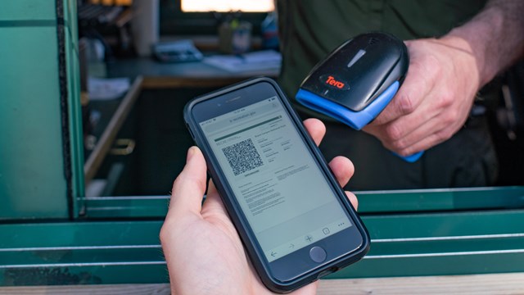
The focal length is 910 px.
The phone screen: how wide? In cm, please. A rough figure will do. I'd put it at 6 cm.
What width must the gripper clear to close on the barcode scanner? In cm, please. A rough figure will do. My estimate is 8 cm.
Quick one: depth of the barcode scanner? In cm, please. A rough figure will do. That's 65 cm.
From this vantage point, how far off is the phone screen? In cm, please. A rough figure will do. I'd estimate 64 cm.
